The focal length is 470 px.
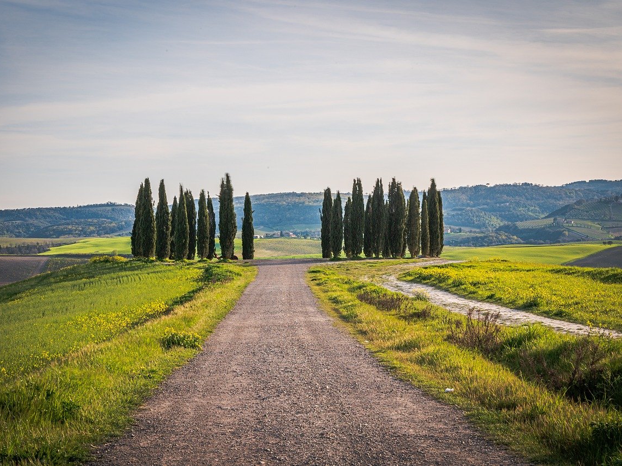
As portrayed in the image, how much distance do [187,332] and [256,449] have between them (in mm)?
8849

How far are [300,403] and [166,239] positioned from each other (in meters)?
61.3

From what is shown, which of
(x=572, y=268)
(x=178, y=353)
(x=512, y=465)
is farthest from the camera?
(x=572, y=268)

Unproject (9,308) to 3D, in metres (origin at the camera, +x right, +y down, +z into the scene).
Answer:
(-19.22, 4.83, 29.68)

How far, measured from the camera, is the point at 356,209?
75.0 meters

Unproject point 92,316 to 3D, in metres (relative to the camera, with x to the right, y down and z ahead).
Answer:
(-9.21, 3.54, 19.76)

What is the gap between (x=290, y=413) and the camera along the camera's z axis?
7.39 meters

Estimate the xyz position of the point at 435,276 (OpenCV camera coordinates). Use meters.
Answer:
(9.51, 3.37, 36.70)

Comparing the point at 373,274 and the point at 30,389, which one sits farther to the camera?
the point at 373,274

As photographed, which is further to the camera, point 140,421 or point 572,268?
point 572,268

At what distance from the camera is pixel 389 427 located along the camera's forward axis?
680cm

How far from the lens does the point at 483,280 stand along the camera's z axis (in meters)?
31.1

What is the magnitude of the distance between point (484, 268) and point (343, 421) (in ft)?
129

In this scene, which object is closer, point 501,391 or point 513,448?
point 513,448

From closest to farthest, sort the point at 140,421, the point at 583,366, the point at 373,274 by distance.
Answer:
the point at 140,421 < the point at 583,366 < the point at 373,274

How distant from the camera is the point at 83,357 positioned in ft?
35.9

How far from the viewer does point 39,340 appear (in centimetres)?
1560

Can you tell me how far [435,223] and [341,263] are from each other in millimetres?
22360

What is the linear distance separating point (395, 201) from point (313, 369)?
6612 cm

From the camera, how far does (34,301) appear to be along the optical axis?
30.1 m

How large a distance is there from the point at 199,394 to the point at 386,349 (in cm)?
570

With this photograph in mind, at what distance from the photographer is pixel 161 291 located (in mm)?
28258

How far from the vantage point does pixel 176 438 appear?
6.35m
